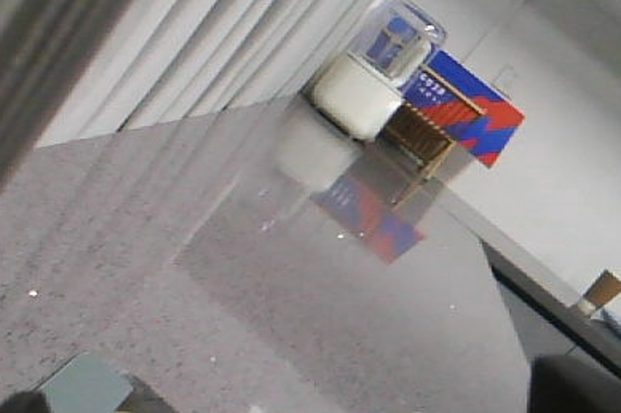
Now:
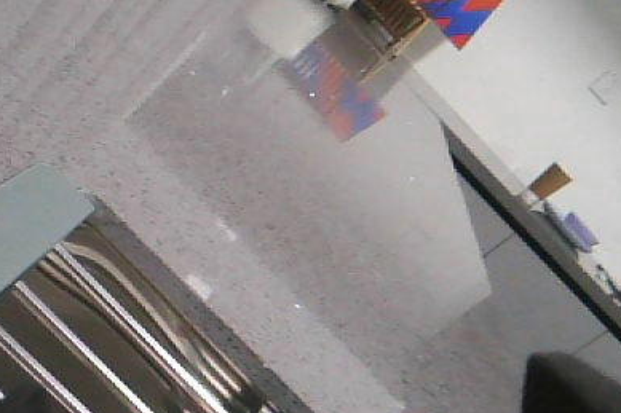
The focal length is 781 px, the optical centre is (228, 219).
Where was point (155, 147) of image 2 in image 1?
[189, 317]
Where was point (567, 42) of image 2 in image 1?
[596, 149]
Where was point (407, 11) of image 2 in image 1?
[432, 136]
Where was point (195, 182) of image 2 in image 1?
[229, 346]
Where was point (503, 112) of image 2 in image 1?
[544, 223]
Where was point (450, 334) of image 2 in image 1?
out of view
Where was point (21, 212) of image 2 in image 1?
[68, 403]
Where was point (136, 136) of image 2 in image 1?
[170, 310]
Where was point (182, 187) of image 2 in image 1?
[216, 353]
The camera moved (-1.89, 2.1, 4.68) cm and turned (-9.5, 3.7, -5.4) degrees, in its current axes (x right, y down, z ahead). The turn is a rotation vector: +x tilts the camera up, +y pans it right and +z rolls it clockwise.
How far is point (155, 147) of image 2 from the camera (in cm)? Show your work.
Same point in image 1: (189, 317)
Lens distortion: small
Without the rotation = (189, 317) rotated by (9.5, -3.7, 5.4) degrees = (136, 181)
Parallax in y = 181 − 147 = 34 px
Pixels from centre = 181 − 219 = -38 px
Depth = (focal length × move down − pixels from centre × move ahead) / parallax = (781 × 2.1 − (-38) × 4.68) / 34 = (1640.1 − (-177.84)) / 34 = 1817.94 / 34 = 53.5 cm
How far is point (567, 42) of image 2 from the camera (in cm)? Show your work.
Same point in image 1: (596, 149)
Lens distortion: small
Without the rotation = (596, 149) rotated by (9.5, -3.7, 5.4) degrees = (555, 52)
Parallax in x = 555 − 567 = -12 px
Pixels from centre = 555 − 228 = 327 px
Depth = (focal length × move right − pixels from centre × move ahead) / parallax = (781 × (-1.89) − 327 × 4.68) / (-12) = (-1476.09 − 1530.36) / (-12) = -3006.45 / (-12) = 250.5 cm
